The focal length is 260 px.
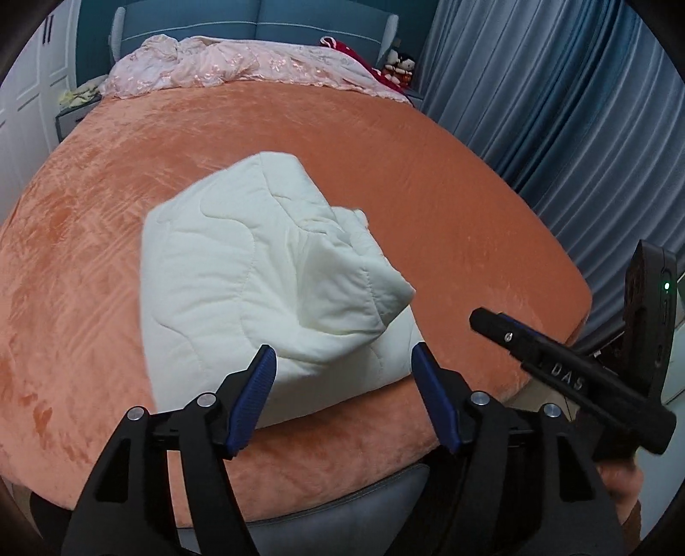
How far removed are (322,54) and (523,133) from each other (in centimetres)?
117.4

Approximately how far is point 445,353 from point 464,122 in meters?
1.702

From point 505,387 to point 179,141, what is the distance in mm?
840

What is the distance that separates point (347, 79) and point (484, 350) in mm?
1421

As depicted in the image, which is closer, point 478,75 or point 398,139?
point 398,139

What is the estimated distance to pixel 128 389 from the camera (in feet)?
0.650

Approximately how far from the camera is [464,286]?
41.3 centimetres

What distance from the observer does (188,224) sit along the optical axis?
228 mm

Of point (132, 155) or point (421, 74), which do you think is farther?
point (421, 74)

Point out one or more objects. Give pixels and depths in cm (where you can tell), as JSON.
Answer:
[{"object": "cream quilted garment", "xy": [256, 291], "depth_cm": 18.8}, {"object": "rumpled pink bedspread", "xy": [240, 64], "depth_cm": 87.4}, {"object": "orange bed cover", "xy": [428, 180], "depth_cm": 62.6}, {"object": "blue headboard", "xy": [256, 21]}]

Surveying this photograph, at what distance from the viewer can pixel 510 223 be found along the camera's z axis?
629 mm

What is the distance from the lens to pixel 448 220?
528mm

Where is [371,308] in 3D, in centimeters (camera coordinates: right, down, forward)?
(1.9, 2.0, 16.8)

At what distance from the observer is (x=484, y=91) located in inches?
46.13

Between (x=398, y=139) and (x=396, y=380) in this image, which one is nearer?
(x=396, y=380)

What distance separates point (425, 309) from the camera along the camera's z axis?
36.2 cm

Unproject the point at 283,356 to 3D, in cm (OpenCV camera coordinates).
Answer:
(-3.9, 5.2, 16.5)

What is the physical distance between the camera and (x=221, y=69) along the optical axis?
83.7cm
